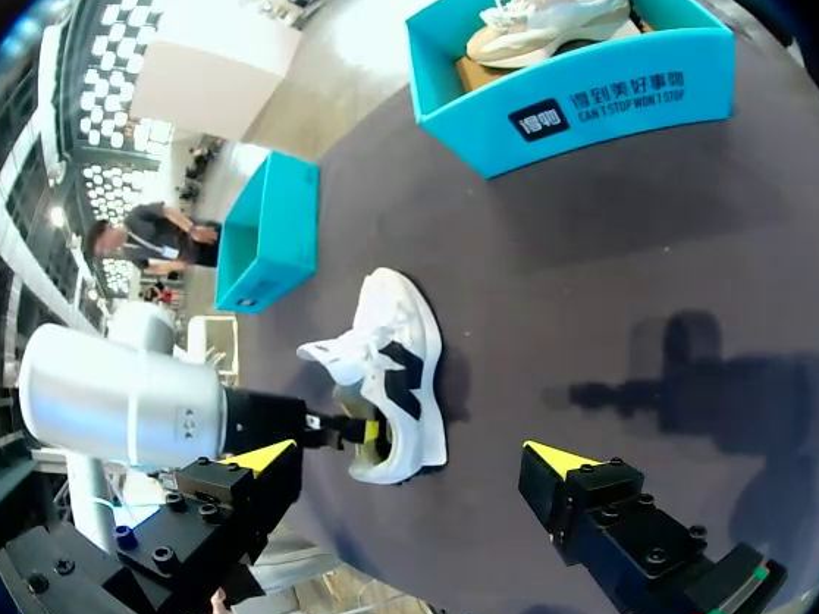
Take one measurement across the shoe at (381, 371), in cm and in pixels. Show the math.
Real size ≈ 22.3 cm
Edge pixels: (355, 311), (423, 466)
Size in pixels = √((423 − 355)² + (466 − 311)²) = 169 px
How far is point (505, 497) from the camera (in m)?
0.33
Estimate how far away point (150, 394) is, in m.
0.16
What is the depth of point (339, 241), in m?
0.58
